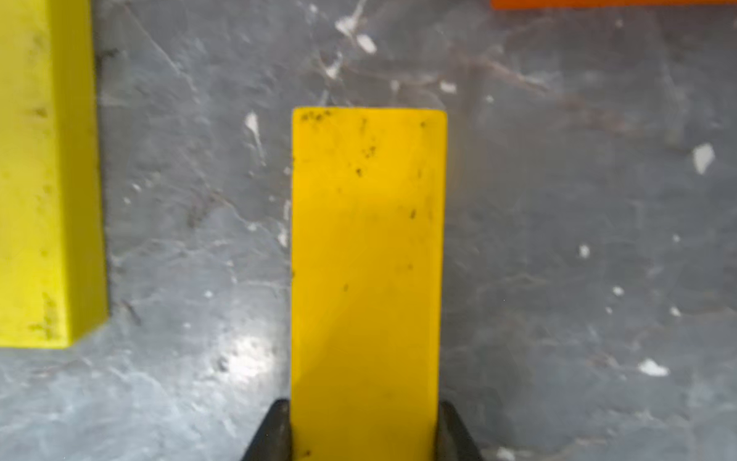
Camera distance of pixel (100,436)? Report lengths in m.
0.114
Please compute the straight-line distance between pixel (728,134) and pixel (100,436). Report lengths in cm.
16.8
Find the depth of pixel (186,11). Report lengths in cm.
9.3
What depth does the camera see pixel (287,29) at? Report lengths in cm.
9.3
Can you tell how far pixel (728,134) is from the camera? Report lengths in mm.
93
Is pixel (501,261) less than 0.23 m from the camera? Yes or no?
yes
